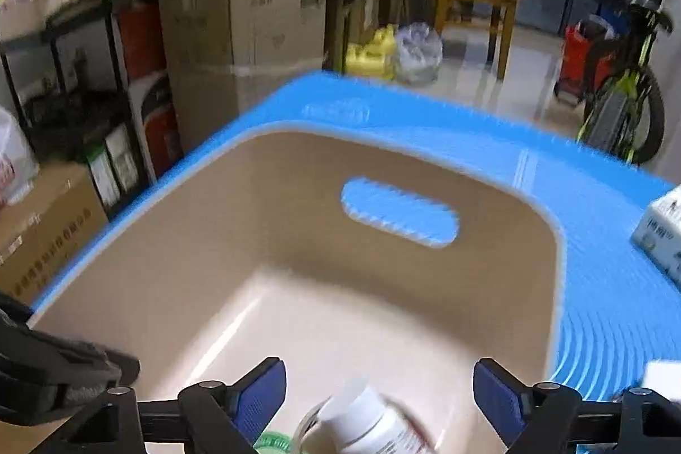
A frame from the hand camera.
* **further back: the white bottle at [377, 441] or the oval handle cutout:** The oval handle cutout.
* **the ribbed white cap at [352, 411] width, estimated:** 3.1 centimeters.
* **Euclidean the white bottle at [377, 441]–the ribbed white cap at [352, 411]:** 1.9 centimeters.
